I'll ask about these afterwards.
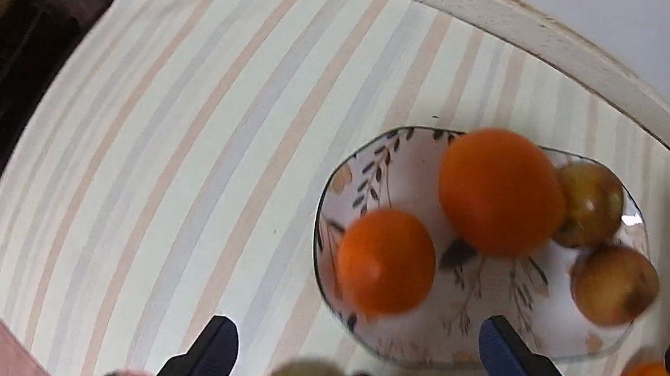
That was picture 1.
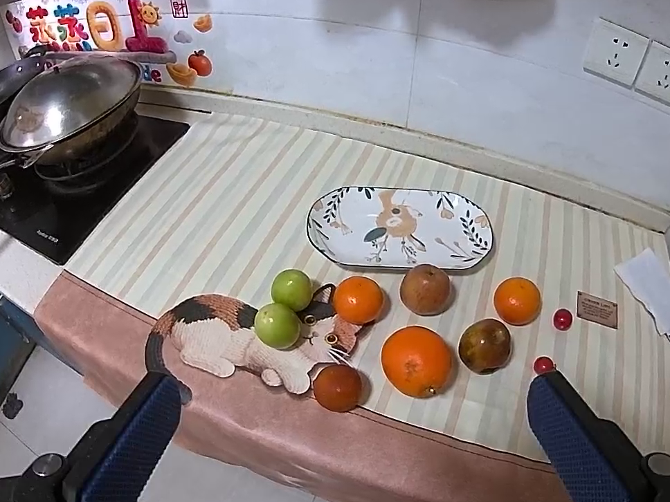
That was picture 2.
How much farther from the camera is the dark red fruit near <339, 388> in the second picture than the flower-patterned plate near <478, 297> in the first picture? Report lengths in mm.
212 millimetres.
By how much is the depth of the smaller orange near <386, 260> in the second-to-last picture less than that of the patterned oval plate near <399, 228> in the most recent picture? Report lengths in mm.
467 millimetres.
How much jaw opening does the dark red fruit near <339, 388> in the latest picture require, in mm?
55 millimetres.
